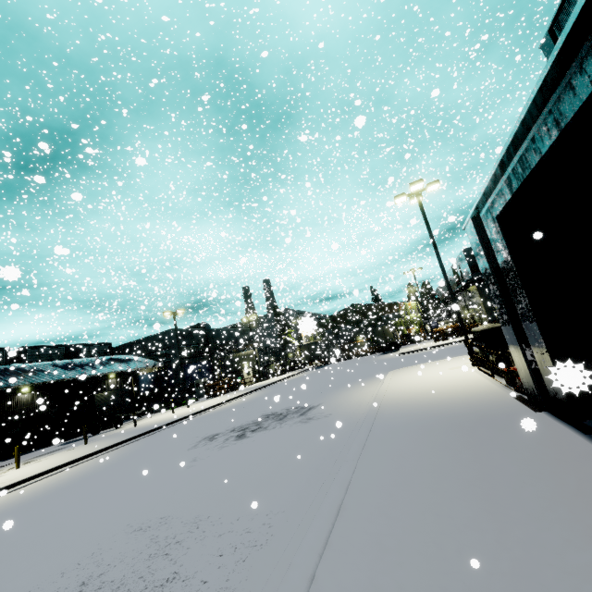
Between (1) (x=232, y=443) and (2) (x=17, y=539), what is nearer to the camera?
(2) (x=17, y=539)

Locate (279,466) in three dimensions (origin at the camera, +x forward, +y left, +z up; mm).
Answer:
(7910, 433, -4561)

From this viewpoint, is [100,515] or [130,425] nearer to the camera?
[100,515]

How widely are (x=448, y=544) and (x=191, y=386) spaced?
42.3 m

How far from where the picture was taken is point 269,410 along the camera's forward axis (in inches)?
698

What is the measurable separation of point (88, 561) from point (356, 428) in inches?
275

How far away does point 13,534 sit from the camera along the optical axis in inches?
301

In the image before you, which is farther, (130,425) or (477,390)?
(130,425)

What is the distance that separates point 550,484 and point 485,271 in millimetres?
5321

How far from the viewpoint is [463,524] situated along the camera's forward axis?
361 centimetres

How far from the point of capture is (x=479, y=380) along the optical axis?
36.6ft

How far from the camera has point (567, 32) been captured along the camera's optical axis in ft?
9.48

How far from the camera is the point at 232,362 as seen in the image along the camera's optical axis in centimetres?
4631

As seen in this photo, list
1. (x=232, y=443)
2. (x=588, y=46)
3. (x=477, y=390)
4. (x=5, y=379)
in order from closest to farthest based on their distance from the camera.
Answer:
1. (x=588, y=46)
2. (x=477, y=390)
3. (x=232, y=443)
4. (x=5, y=379)

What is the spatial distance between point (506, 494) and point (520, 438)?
2070mm

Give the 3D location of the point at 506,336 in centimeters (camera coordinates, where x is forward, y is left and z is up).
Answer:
(784, -557, -107)

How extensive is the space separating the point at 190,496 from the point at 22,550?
11.6 ft

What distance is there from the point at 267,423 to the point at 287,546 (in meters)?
10.0

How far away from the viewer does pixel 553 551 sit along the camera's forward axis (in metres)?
2.93

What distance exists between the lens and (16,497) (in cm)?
1141

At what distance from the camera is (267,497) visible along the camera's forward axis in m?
6.26

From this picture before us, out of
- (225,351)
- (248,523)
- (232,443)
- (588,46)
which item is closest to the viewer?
(588,46)

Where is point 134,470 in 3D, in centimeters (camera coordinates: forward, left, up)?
(1117, 609, -658)
